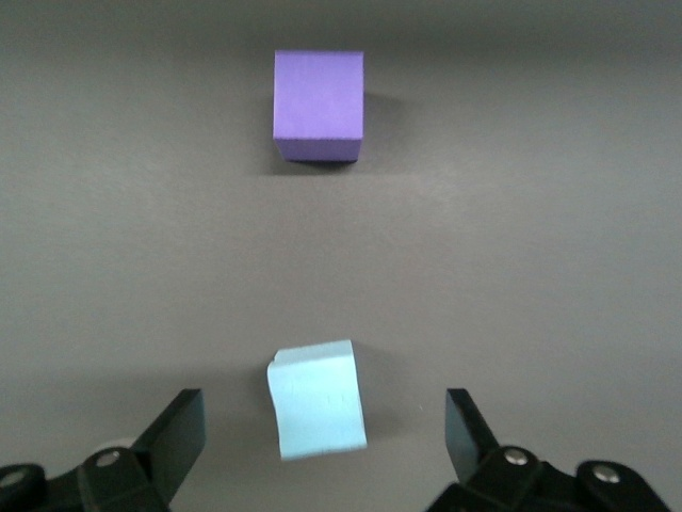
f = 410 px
The purple block at [318, 106] less wide than 30 mm? True or false?

false

What is the direct line distance between the purple block at [318, 106] and the blue block at [317, 399]? Measure in millimetres. Leave out the unit.

199

How far into the scene is the purple block at [318, 106], counting from the camera? Measure in millimetres. Leave out the unit.

283

What's the distance from my viewpoint to the blue block at [317, 399]? Measure in millimetres. Leave out the unit.

276

